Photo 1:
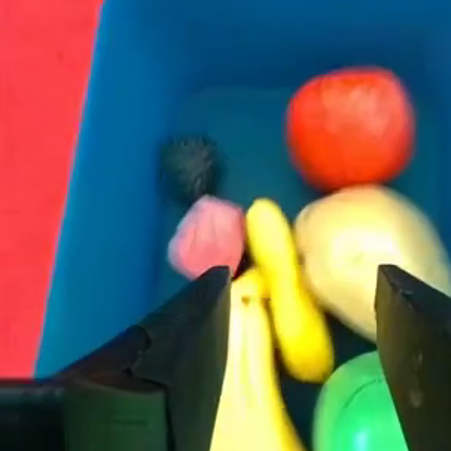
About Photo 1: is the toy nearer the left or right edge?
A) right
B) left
A) right
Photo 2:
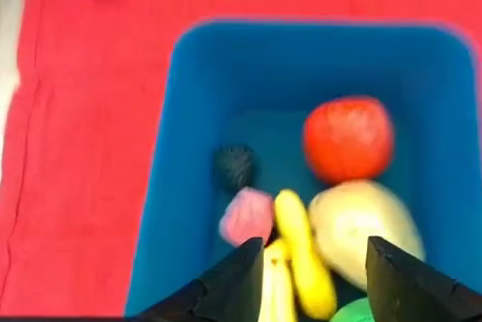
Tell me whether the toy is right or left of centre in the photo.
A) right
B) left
A) right
